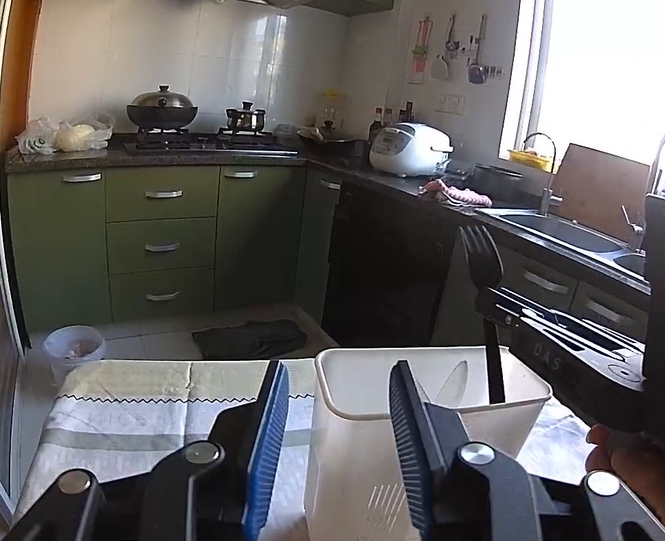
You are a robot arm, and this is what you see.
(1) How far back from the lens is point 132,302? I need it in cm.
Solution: 164.8 centimetres
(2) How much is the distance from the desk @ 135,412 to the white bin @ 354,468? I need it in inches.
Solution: 10.5 inches
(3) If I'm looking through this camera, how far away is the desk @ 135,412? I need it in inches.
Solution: 14.9 inches
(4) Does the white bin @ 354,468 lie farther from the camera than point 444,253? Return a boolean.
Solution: false
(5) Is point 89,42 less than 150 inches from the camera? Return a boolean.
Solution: true
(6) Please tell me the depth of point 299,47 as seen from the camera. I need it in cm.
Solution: 213.4 centimetres
